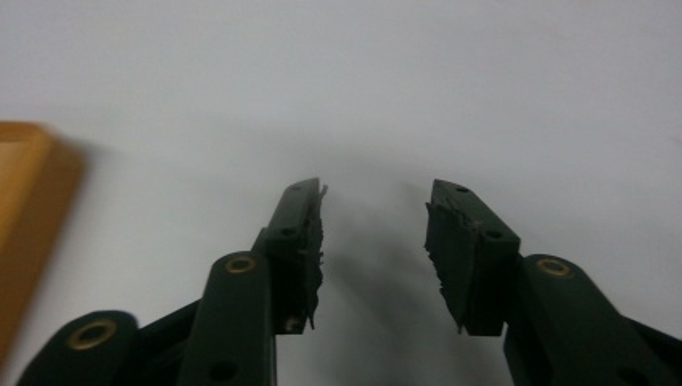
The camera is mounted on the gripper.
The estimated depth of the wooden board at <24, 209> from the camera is 11.3 cm.
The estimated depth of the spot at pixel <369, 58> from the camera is 15.9 cm.
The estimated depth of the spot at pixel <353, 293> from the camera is 11.1 cm.
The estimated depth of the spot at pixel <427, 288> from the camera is 11.1 cm.
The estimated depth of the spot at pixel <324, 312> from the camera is 10.9 cm.
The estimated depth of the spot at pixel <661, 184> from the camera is 12.6 cm.
